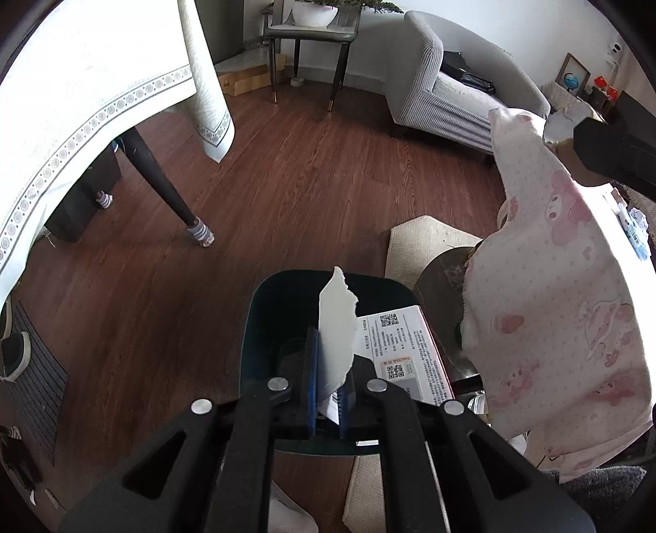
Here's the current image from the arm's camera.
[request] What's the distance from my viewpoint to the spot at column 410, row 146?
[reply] 998mm.
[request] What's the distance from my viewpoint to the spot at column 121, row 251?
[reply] 595mm.
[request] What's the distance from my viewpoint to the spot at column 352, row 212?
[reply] 755mm.
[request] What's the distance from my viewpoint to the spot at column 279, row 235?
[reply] 683mm.
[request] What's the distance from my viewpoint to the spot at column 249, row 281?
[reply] 608mm.
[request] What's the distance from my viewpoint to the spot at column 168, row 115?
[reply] 999mm.
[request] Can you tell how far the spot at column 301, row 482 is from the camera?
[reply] 398mm.
